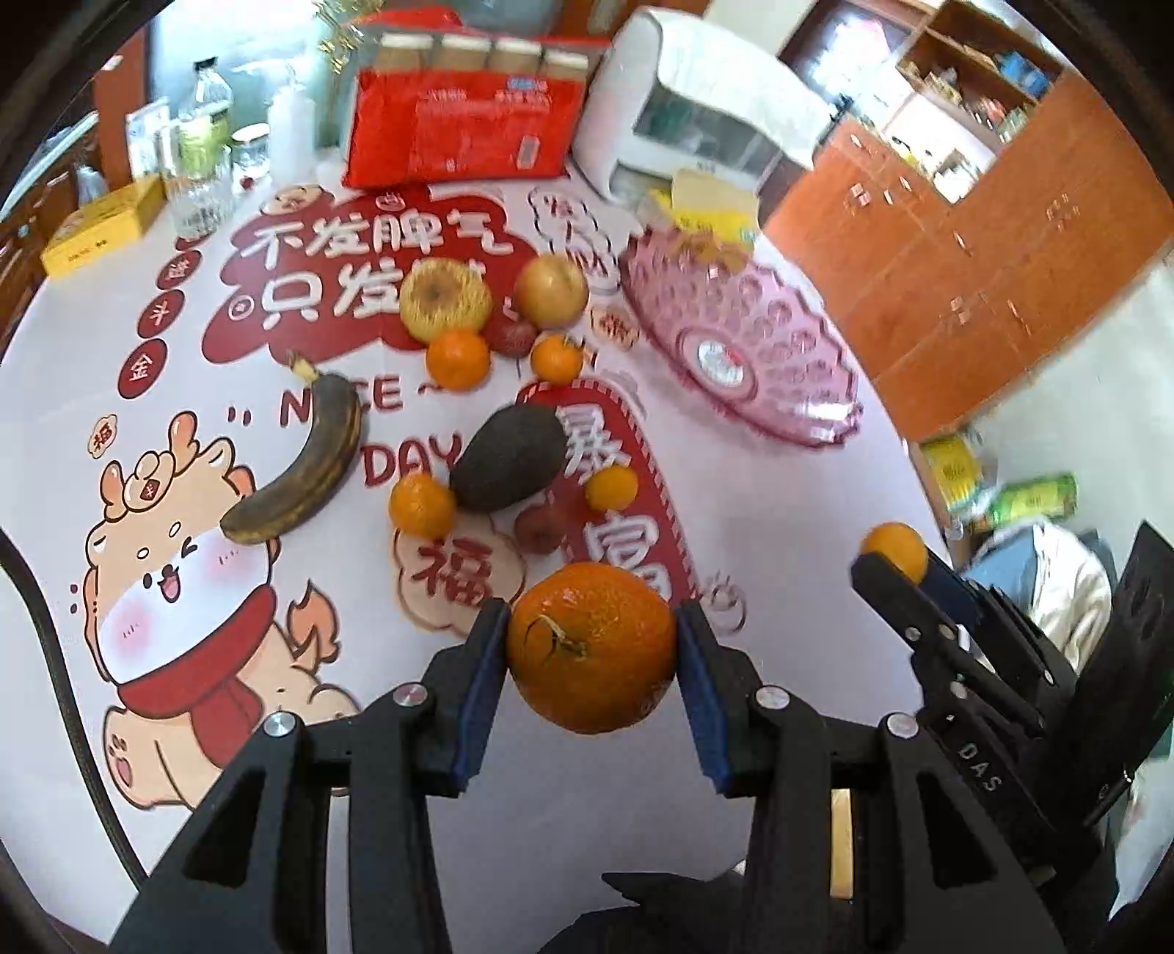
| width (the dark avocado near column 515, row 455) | 53 millimeters |
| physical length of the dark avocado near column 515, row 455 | 77 millimeters |
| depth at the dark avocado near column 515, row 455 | 260 millimeters |
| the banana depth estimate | 219 millimeters |
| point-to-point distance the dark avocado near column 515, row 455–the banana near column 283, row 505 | 143 millimeters |
